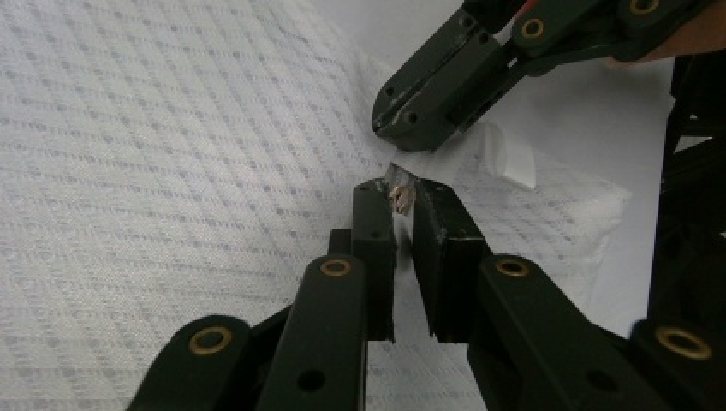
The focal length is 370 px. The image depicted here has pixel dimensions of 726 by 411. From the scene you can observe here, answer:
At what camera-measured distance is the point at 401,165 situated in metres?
0.122

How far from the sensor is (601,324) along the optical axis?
0.451 feet

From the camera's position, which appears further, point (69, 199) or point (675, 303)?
point (675, 303)

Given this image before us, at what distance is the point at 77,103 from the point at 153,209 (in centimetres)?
3.5

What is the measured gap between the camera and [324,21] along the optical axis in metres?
0.130

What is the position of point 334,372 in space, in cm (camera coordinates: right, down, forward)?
(-0.4, 2.2, 4.9)

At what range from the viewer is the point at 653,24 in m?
0.085

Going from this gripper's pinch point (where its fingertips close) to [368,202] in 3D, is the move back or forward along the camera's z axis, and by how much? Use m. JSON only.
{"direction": "back", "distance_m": 0.020}

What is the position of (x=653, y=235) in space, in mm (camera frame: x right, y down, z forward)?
(127, 13, 161)

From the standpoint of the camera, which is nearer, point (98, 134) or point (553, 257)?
point (98, 134)

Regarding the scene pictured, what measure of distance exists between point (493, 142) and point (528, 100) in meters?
0.045

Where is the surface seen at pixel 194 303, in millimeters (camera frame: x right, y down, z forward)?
(-42, 24, 92)

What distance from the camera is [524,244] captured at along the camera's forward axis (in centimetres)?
12.8

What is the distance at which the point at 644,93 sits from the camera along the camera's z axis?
18.7 centimetres

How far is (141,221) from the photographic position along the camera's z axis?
94mm

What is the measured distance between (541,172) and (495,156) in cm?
2.2

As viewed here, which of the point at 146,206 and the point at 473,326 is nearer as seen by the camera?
the point at 473,326

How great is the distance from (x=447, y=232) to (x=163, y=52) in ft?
0.319

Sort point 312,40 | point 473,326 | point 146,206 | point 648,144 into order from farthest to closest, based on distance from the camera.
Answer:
point 648,144
point 312,40
point 146,206
point 473,326

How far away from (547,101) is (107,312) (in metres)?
0.173

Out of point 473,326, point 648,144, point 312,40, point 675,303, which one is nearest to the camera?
point 473,326

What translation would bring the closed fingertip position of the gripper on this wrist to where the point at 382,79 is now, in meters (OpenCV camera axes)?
(-0.003, -0.046, 0.019)

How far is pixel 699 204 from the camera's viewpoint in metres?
0.239

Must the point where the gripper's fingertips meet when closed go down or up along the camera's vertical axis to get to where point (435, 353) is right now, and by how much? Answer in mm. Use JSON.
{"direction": "down", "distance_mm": 42}

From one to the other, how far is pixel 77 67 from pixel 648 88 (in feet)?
0.792

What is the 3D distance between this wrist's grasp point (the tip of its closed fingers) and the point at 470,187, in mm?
33

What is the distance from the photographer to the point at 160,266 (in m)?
0.092
